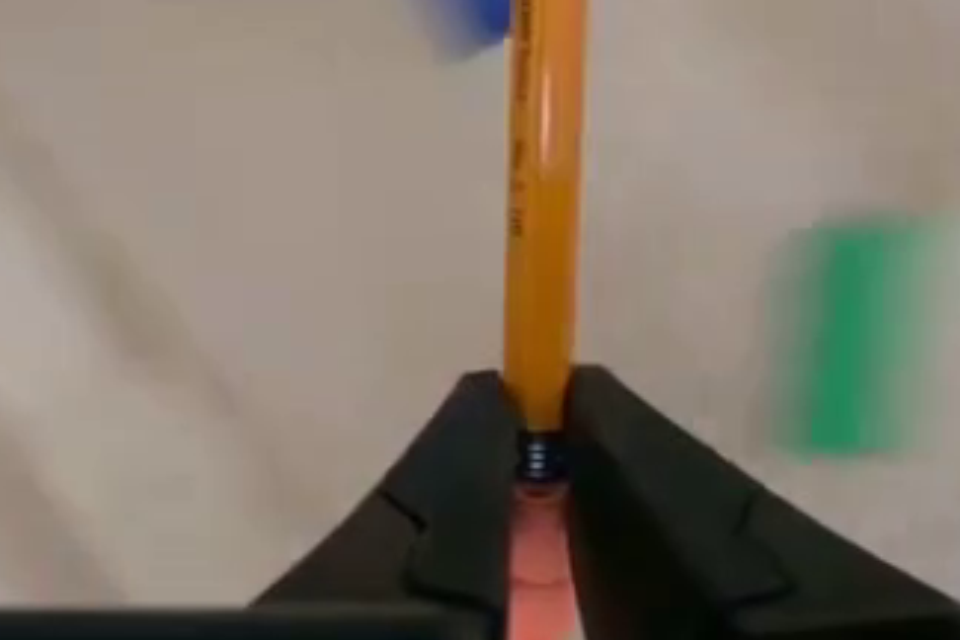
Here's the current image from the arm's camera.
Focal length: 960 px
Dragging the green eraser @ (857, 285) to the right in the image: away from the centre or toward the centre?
away from the centre
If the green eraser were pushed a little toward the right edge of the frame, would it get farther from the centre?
yes
